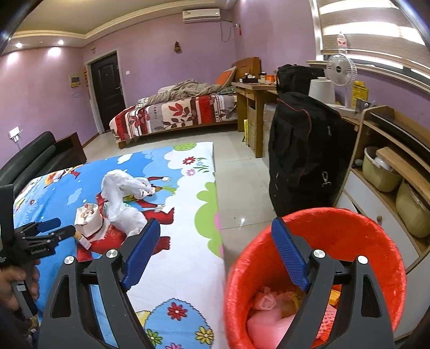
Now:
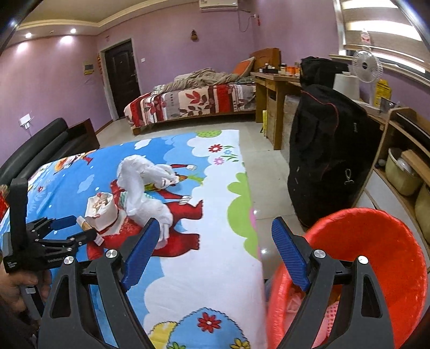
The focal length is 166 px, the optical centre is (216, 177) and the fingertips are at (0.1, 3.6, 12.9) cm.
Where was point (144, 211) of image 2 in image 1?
[123, 217]
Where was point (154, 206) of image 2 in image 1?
[131, 213]
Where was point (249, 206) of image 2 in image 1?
[215, 211]
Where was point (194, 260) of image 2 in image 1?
[165, 258]
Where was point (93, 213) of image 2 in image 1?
[81, 221]
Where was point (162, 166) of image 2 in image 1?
[140, 179]
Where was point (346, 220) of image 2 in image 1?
[305, 220]
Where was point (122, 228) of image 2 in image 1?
[107, 234]
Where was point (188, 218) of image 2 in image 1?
[161, 223]
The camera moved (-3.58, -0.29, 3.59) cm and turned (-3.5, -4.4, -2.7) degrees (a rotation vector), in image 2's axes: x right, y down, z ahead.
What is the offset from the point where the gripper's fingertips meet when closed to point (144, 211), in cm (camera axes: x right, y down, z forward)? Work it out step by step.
In image 1: (123, 217)
Lens distortion: too large to triangulate
Depth ≈ 20.7 cm
Right of the camera ≈ -9.8 cm
Down from the camera ≈ 4.7 cm
From the fingertips = (right, down, depth) - fingertips = (-9.8, 4.7, 20.7) - (0.1, 3.6, 12.9) = (-9.9, 1.1, 7.8) cm
Between the fingers? no
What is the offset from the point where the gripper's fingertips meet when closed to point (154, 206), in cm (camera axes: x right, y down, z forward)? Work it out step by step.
In image 1: (131, 213)
Lens distortion: too large to triangulate
Depth ≈ 21.2 cm
Right of the camera ≈ -8.5 cm
Down from the camera ≈ 4.0 cm
From the fingertips = (right, down, depth) - fingertips = (-8.5, 4.0, 21.2) - (0.1, 3.6, 12.9) = (-8.6, 0.4, 8.3) cm
Between the fingers? no
